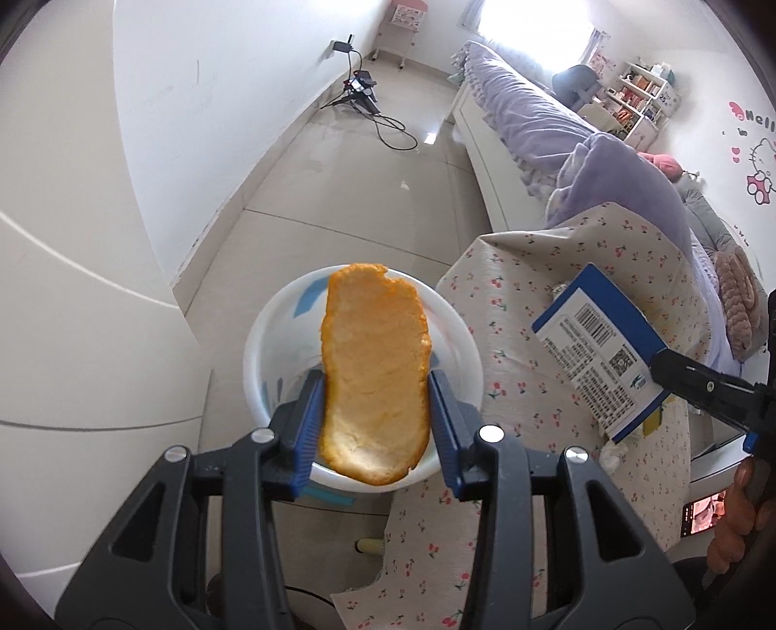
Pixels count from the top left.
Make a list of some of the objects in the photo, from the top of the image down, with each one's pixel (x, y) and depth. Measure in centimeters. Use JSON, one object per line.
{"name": "purple blanket", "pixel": [591, 167], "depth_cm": 28.5}
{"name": "white bowl", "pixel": [283, 343], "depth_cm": 27.0}

